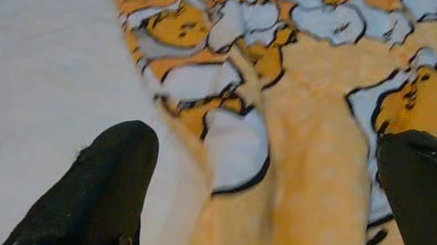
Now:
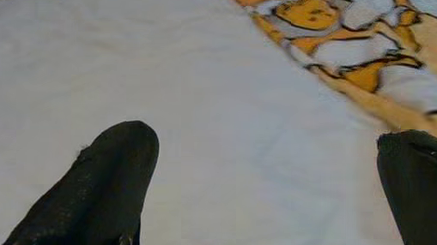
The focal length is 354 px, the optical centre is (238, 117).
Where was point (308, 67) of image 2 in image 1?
[154, 98]
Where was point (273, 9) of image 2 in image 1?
[144, 21]
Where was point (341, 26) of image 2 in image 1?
[206, 45]
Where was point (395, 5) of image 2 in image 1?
[277, 20]
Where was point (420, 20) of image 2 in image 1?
[296, 40]
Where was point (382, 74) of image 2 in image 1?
[206, 119]
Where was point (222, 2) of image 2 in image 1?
[100, 9]
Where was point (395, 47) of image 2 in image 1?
[238, 80]
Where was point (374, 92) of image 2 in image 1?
[201, 140]
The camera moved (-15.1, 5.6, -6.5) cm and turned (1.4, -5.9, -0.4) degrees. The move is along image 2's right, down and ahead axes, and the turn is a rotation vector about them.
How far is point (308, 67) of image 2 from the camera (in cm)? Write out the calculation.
Match in image 1: (154, 98)
Lens distortion: small
Without the rotation = (154, 98) rotated by (-1.4, 5.9, 0.4) degrees = (192, 106)
Disparity in x = 192 - 308 = -116 px
Pixels from centre = 192 - 238 = -46 px
Depth = (focal length * move right - pixels from centre * move ahead) / disparity = (354 * (-15.1) - (-46) * (-6.5)) / (-116) = (-5345.4 - 299) / (-116) = -5644.4 / (-116) = 48.7 cm
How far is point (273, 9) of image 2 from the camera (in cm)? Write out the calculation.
Match in image 1: (144, 21)
Lens distortion: small
Without the rotation = (144, 21) rotated by (-1.4, 5.9, 0.4) degrees = (183, 32)
Disparity in x = 183 - 273 = -90 px
Pixels from centre = 183 - 238 = -55 px
Depth = (focal length * move right - pixels from centre * move ahead) / disparity = (354 * (-15.1) - (-55) * (-6.5)) / (-90) = (-5345.4 - 357.5) / (-90) = -5702.9 / (-90) = 63.4 cm
